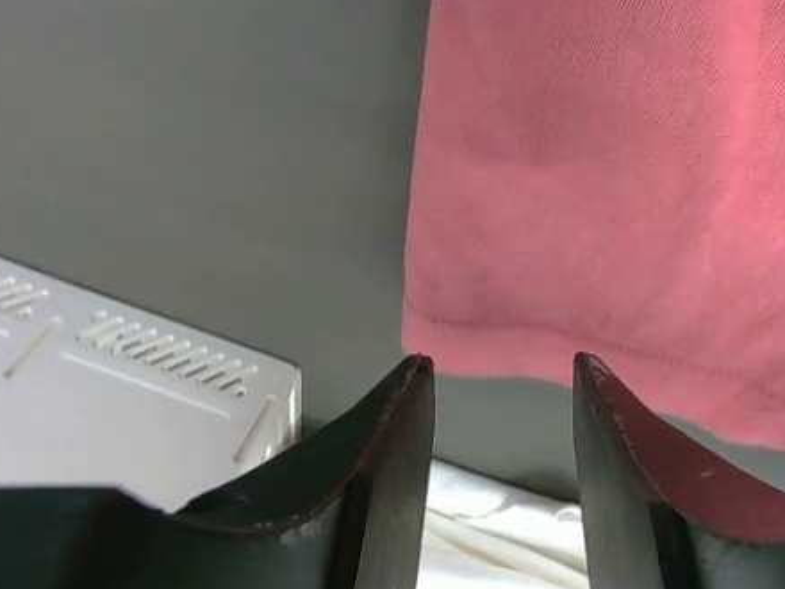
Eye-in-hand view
> how much do we shift the wrist sideways to center the fingers on the pink cloth located at 739,145
Measure in cm. Number only. Count left as positive.
-4.6
> How much more forward travel do the fingers need to be level with the pink cloth located at 739,145? Measure in cm. Number only.
2.7
